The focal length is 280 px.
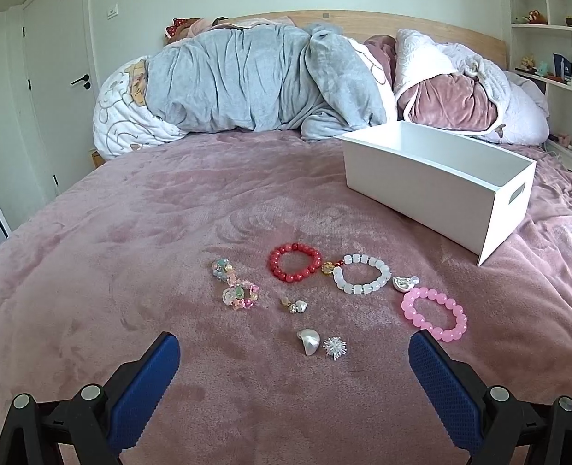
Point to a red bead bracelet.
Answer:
[295, 262]

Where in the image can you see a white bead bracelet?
[361, 280]

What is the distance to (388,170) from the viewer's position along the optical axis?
0.389 metres

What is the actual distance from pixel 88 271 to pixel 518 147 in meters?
1.394

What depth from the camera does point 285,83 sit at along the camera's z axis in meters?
0.846

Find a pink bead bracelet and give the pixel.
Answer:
(434, 313)

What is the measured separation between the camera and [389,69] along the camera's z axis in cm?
80.7

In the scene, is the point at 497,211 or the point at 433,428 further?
the point at 497,211

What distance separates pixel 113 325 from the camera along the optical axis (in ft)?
0.914

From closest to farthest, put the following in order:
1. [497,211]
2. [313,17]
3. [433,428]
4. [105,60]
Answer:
[433,428]
[497,211]
[313,17]
[105,60]

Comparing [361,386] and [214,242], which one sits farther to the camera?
[214,242]

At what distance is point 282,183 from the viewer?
0.554 m

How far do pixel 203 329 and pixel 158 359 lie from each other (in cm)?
19.6

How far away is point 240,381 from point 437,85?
3.374 ft

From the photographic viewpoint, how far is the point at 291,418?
0.188 metres

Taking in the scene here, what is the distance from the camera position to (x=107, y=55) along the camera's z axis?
1309 millimetres

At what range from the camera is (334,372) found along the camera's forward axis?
218mm

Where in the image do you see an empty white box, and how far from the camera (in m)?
(436,181), 0.315 m

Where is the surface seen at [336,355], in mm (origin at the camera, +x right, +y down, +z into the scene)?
(45, 107, 230)

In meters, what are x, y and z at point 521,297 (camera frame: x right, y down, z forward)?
(0.264, 0.067, 0.231)

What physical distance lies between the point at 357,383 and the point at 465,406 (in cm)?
16.3
